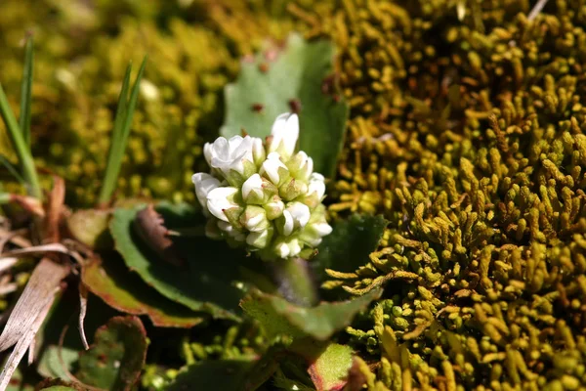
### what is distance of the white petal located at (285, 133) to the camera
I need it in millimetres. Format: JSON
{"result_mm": 114}

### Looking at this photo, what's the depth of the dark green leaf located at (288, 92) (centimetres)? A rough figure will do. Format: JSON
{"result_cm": 13}

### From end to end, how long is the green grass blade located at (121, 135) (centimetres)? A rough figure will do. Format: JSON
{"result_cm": 2}

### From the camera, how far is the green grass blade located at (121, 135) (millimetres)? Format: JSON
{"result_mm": 122}

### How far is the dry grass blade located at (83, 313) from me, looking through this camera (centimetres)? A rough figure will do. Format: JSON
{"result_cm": 11}

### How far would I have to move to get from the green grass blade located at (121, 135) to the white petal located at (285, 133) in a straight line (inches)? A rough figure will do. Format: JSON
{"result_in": 1}

